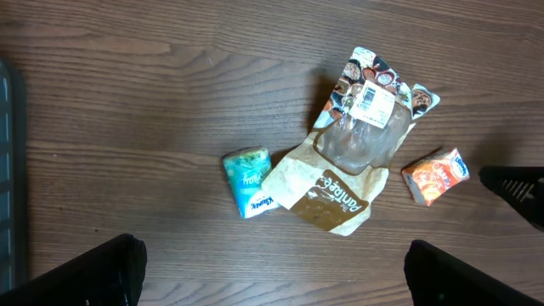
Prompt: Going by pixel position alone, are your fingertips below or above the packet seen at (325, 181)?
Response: Below

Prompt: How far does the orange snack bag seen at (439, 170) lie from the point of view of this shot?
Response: Around 35.3 centimetres

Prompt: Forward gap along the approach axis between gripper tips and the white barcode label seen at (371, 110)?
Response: Around 21.6 centimetres

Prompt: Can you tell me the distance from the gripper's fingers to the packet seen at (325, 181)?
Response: Around 21.8 centimetres

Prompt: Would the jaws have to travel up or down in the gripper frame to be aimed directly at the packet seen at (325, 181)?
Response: Down

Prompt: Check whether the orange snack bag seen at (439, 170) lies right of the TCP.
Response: Yes

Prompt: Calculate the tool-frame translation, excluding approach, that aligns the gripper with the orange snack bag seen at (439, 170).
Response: Right by 21.3 centimetres and down by 10.2 centimetres

